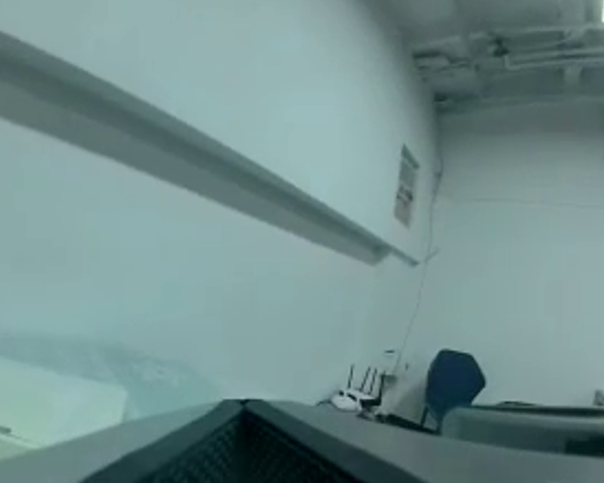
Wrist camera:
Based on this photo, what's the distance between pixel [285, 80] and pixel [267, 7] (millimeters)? 304 mm
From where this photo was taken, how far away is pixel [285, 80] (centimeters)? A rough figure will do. 127 cm
